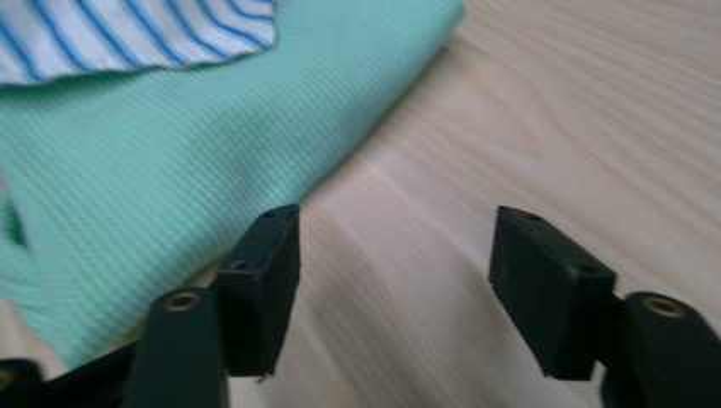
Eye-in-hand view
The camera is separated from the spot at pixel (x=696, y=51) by 15.5 cm.
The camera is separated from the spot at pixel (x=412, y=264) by 11.9 cm.
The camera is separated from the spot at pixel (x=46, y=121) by 12.7 cm.
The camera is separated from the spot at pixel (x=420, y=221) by 12.6 cm.
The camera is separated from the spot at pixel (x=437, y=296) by 11.4 cm.
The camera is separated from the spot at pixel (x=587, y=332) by 6.6 cm.
